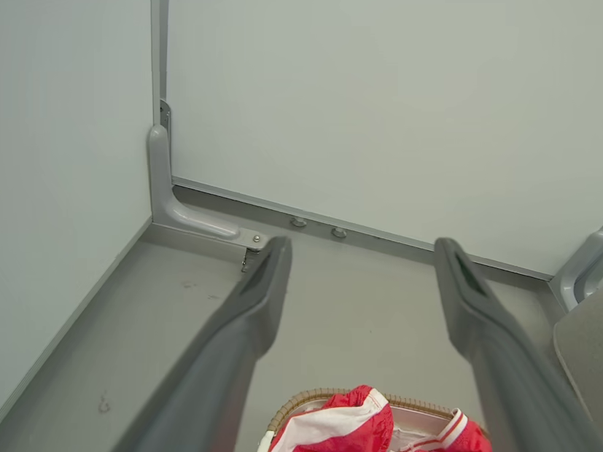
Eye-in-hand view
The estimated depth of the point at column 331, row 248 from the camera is 84.4 cm.
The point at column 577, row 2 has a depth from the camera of 48.4 cm.
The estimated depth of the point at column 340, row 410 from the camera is 37.8 cm.
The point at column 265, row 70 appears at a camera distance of 62.7 cm.
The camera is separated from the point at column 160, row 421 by 5.9 cm.
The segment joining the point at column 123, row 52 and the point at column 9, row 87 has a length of 17.3 cm.
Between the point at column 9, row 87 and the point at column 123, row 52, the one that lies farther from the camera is the point at column 123, row 52.
